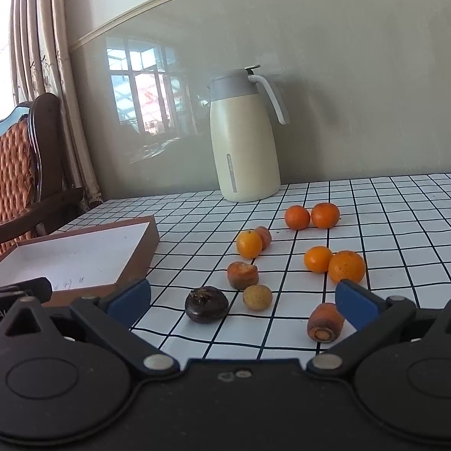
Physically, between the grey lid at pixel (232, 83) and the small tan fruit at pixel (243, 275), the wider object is the grey lid.
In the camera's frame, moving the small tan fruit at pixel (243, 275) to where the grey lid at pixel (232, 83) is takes 0.9 in to the left, 12.8 in up and 8.5 in forward.
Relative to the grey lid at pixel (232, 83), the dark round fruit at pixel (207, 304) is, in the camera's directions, 0.5 in to the left, 13.6 in down and 10.3 in back.
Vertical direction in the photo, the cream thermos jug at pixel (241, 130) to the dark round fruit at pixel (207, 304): down.
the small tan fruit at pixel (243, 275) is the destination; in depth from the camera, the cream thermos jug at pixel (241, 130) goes closer
